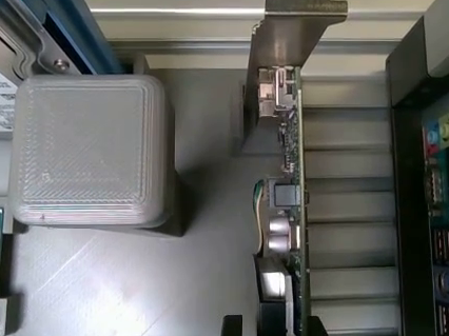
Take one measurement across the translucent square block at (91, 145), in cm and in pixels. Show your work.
Real size ~ 2.8 cm
Endpoints: (91, 76), (91, 226)
Size in pixels = 226 - 76 = 150 px
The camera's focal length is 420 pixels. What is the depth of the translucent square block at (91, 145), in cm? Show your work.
Depth = focal length * real size / size in pixels = 420 * 2.8 / 150 = 7.8 cm
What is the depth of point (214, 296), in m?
0.207
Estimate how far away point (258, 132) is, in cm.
20.7
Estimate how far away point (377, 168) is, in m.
0.225
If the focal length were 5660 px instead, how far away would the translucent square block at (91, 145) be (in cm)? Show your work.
Depth = focal length * real size / size in pixels = 5660 * 2.8 / 150 = 105.7 cm
